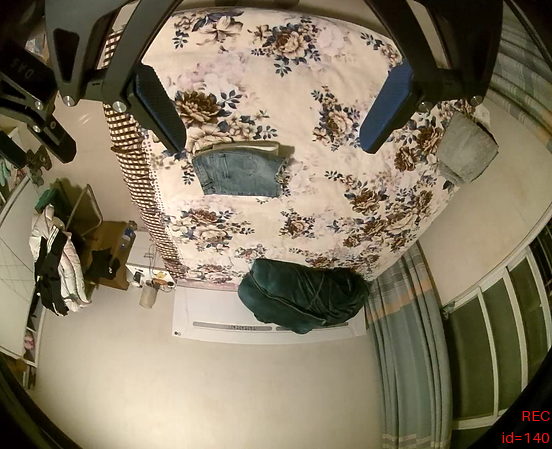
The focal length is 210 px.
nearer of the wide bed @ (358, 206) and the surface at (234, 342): the wide bed @ (358, 206)
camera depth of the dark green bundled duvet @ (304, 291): 1.4 m
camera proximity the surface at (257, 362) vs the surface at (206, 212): the surface at (206, 212)
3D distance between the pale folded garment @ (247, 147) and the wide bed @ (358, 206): 0.6 m
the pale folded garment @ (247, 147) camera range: 0.7 m
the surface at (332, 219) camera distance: 1.1 m
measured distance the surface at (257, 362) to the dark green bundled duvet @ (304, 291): 0.9 m
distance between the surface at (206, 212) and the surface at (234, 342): 1.3 m
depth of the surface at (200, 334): 1.6 m
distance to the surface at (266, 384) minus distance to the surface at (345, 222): 0.3 m
